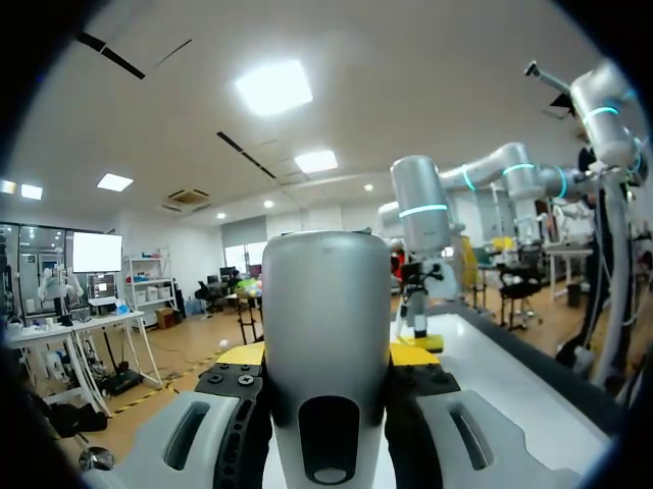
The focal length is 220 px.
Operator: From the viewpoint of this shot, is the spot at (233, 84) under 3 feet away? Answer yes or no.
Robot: No
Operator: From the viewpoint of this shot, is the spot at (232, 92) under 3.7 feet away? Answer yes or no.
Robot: No
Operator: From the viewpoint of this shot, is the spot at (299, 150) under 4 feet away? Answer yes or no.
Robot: No
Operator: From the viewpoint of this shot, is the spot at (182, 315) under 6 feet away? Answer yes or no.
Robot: No
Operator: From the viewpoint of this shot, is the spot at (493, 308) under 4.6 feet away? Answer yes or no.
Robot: No
